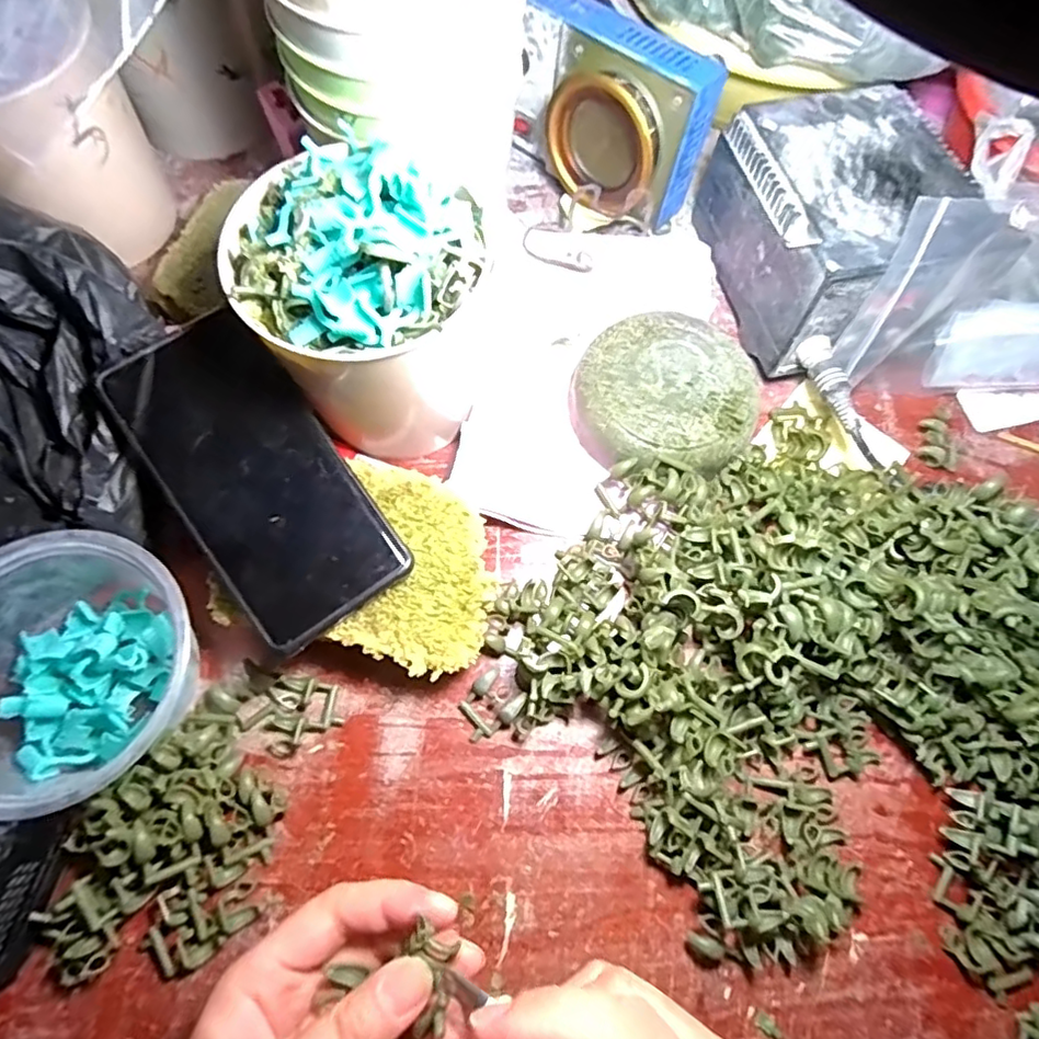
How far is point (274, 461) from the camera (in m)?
0.29
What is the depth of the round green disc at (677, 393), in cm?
36.6
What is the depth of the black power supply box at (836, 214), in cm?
37.5
